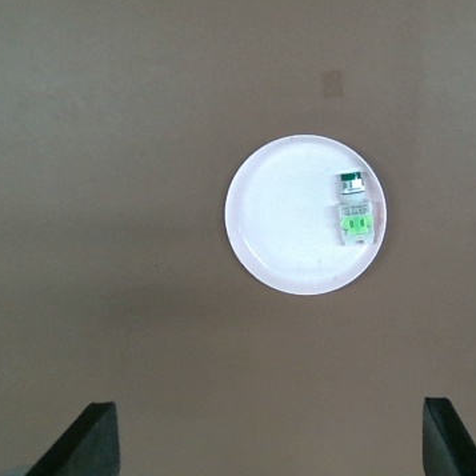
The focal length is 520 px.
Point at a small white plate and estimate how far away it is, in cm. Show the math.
Pixel: (283, 230)
Opposite edges: (226, 214), (386, 214)
Size in the image = 386 - 226 = 160 px
Actual size: about 18.4 cm
Depth = focal length * actual size / size in the image = 520 * 18.4 / 160 = 59.8 cm
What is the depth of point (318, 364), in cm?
63.1
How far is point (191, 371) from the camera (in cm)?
64.0
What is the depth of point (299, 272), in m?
0.617
